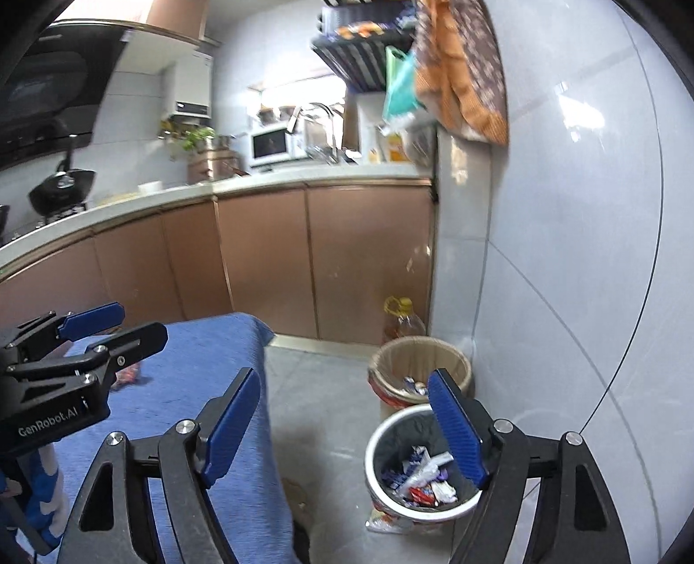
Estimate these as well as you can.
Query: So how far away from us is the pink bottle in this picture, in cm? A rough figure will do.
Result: Not visible.
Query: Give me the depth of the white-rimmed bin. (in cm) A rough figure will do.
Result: 47 centimeters.
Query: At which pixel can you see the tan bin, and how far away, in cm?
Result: x=420, y=362, 82 centimeters
